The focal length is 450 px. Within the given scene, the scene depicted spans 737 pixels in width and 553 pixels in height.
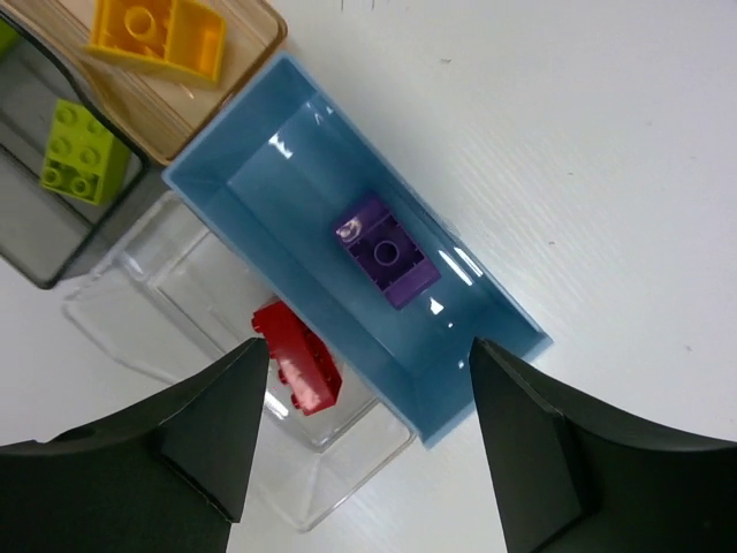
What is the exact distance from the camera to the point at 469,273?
0.262 meters

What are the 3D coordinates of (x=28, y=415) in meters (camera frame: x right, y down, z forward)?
(-0.219, 0.084, 0.282)

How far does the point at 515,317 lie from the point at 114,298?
231 millimetres

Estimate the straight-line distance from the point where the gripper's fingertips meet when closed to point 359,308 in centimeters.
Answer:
11.8

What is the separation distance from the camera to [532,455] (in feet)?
0.309

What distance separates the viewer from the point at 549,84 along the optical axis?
0.251 m

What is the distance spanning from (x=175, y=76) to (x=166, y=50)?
25mm

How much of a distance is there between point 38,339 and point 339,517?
218mm

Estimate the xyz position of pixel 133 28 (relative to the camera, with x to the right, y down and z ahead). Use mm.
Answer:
(-113, -117, 207)

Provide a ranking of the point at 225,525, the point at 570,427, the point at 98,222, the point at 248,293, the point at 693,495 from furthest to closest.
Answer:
the point at 248,293
the point at 98,222
the point at 225,525
the point at 570,427
the point at 693,495

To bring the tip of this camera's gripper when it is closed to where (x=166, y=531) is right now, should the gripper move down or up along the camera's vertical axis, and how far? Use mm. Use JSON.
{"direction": "down", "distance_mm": 21}

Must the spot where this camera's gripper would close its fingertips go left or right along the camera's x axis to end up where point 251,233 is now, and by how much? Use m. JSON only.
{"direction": "left", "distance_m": 0.060}

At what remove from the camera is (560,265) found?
26.6cm

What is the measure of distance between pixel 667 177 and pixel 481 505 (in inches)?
9.01

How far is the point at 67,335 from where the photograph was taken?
0.897ft

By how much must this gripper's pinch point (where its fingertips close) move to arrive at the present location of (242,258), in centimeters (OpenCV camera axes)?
(-5.4, -3.2, 4.3)

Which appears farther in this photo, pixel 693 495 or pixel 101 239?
pixel 101 239

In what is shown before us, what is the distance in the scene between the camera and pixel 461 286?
0.265m

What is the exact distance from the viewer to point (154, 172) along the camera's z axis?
7.94 inches

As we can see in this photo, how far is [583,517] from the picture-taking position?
0.072 metres

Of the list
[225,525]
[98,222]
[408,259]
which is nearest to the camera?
[225,525]

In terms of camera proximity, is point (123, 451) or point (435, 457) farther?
point (435, 457)

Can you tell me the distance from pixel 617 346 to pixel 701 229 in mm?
83

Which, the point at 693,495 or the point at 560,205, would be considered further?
the point at 560,205

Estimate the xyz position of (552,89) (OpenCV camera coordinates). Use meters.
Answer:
(0.098, -0.108, 0.251)

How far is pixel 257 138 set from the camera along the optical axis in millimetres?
237

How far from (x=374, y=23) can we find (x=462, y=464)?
0.266m
